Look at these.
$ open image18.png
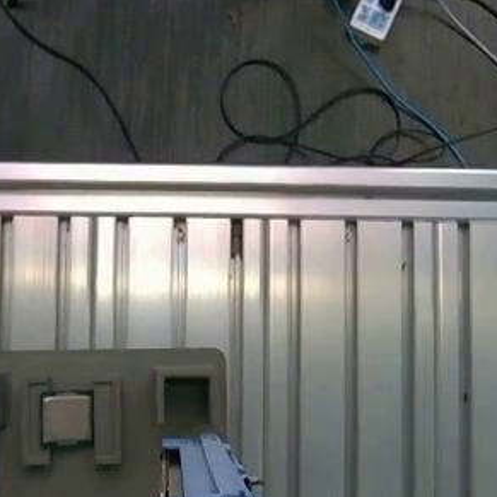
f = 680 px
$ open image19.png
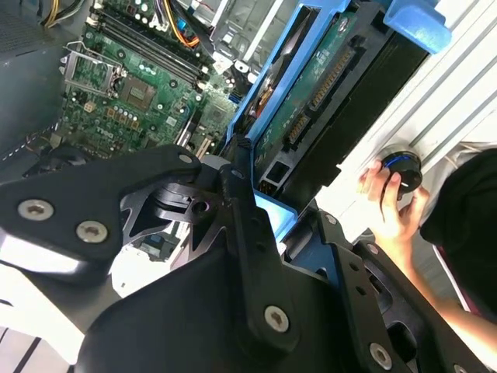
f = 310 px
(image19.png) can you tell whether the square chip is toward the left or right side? left
